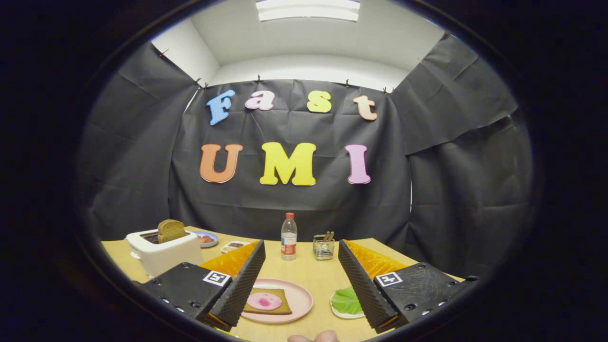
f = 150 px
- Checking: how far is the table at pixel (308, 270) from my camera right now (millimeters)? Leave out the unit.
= 429
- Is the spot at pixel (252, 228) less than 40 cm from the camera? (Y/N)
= N
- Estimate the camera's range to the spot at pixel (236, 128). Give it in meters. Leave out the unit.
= 0.992
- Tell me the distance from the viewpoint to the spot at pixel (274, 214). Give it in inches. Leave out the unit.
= 35.4
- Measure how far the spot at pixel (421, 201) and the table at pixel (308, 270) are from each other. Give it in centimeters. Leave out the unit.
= 87.5
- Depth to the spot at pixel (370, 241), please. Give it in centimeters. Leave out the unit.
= 70.9
